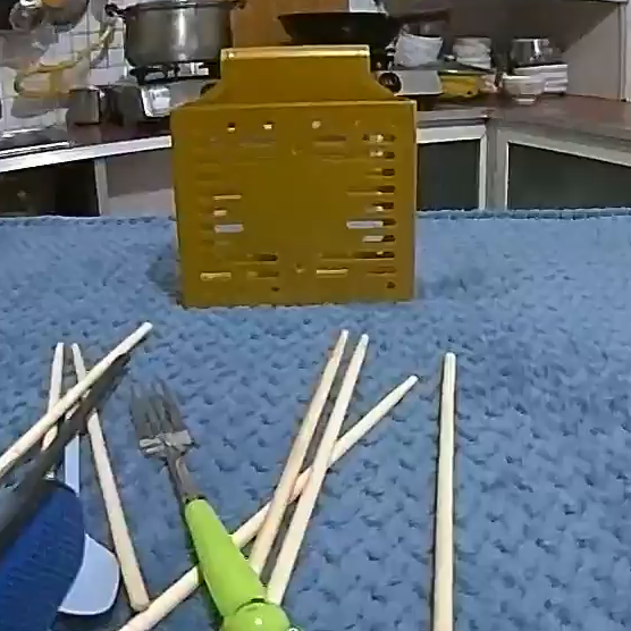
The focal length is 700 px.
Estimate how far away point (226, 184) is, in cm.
42.5
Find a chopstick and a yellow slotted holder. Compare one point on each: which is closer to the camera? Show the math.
Chopstick: at (325, 383), depth ≈ 32.6 cm
Yellow slotted holder: at (294, 162), depth ≈ 42.4 cm
Compare the depths: 32.6 < 42.4
Closer: chopstick
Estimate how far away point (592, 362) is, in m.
0.369
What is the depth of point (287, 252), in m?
0.442
